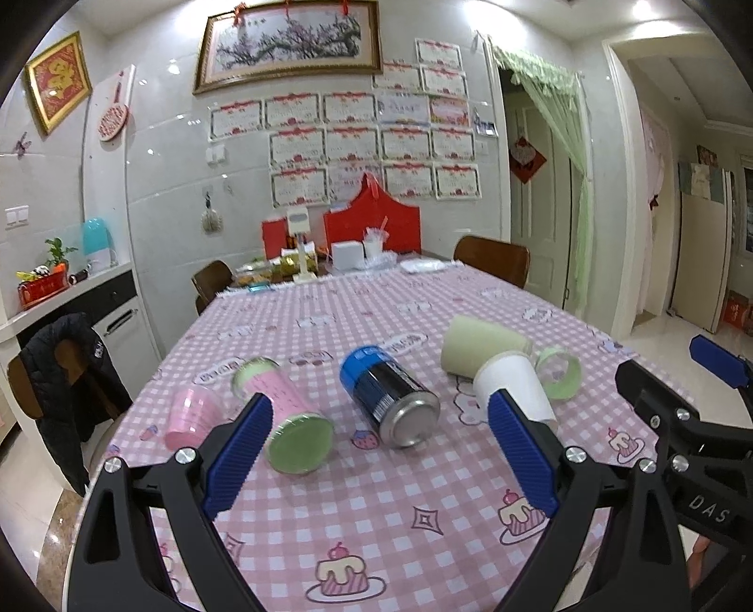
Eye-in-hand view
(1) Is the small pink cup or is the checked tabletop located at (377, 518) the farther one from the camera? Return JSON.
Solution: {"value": "small pink cup"}
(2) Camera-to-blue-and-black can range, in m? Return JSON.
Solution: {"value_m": 0.251}
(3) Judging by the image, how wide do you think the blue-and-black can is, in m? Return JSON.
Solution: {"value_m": 0.060}
